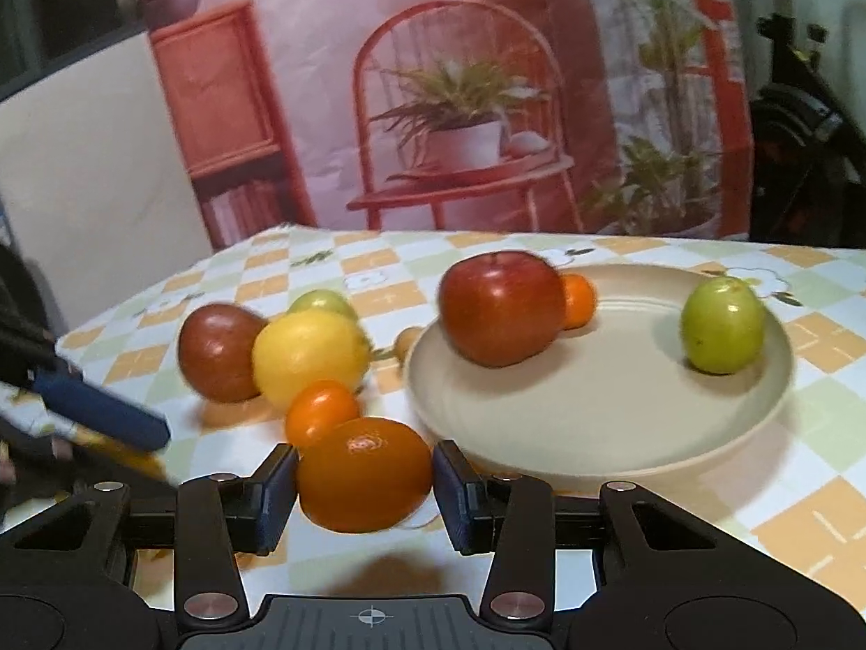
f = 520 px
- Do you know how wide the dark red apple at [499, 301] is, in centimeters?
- Around 6.6 cm across.
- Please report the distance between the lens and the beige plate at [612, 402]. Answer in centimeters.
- 22.7 cm.
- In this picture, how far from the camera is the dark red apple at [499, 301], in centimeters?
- About 24.9 cm.
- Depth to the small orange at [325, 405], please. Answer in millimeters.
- I'd say 240 mm.
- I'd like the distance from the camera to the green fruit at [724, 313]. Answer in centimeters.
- I'd estimate 19.8 cm.
